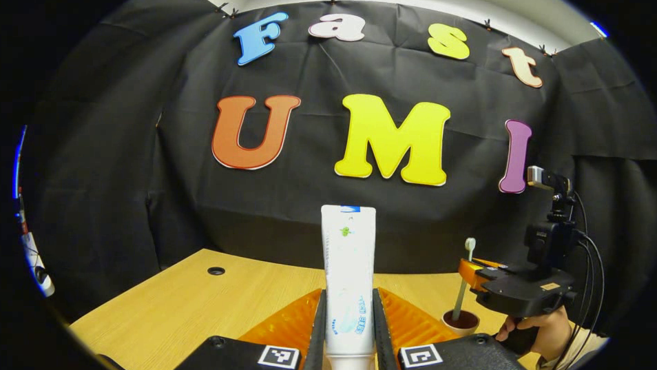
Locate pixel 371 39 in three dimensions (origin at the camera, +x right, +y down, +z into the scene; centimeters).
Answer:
(13.6, -60.7, 62.6)

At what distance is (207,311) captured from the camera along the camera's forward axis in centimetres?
32.9

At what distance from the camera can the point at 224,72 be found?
63.2cm

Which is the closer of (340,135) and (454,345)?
(454,345)

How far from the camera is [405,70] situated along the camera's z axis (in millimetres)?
615

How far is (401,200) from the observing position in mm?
610

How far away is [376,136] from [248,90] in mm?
455

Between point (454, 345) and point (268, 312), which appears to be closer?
point (454, 345)

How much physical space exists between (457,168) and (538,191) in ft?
1.32

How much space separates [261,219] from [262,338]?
22.86 inches

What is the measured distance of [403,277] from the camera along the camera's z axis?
58.4cm

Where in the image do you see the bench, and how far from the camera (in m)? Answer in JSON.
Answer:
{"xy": [189, 306], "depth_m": 0.324}

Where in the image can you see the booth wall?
(120, 175)

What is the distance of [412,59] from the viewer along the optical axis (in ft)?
2.02

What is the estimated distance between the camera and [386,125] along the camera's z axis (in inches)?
24.17

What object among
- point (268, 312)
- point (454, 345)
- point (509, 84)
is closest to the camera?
point (454, 345)

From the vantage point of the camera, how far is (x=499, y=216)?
57.9cm

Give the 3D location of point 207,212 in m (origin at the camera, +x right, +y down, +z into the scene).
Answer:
(-0.388, 0.091, 0.623)

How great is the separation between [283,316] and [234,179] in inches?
23.70
